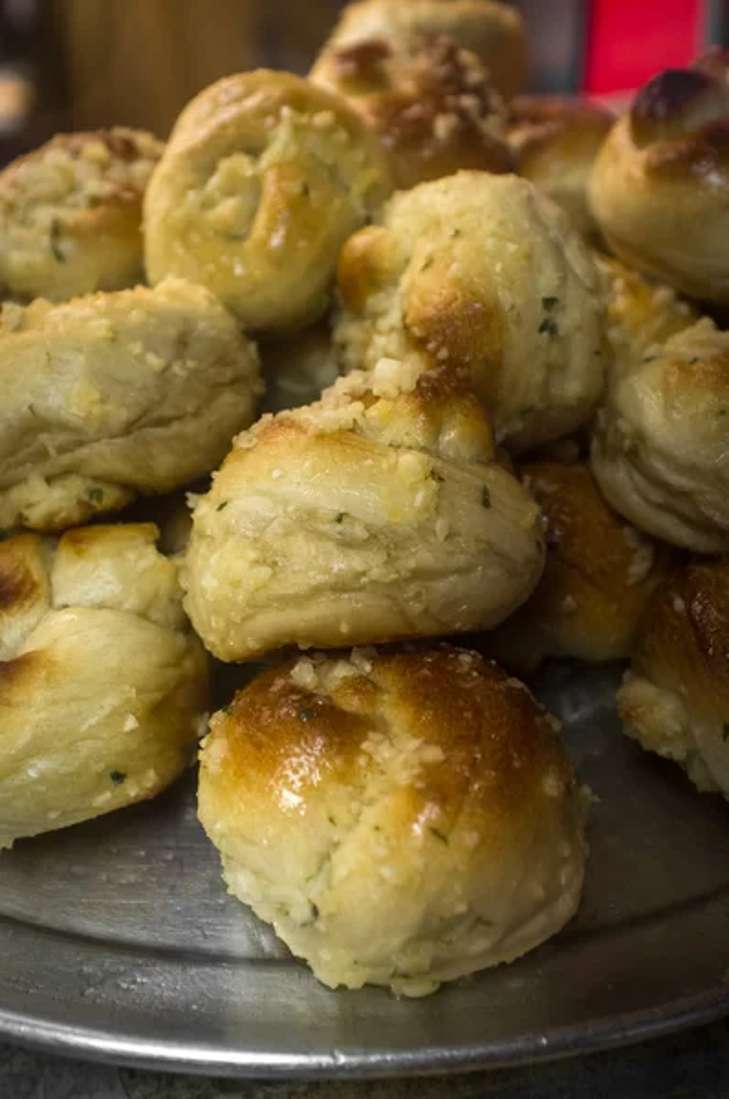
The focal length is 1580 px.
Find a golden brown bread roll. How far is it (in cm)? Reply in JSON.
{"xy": [394, 816], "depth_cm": 23.1}
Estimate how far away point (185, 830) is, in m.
0.269
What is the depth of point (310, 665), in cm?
25.3
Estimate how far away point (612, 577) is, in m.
0.289
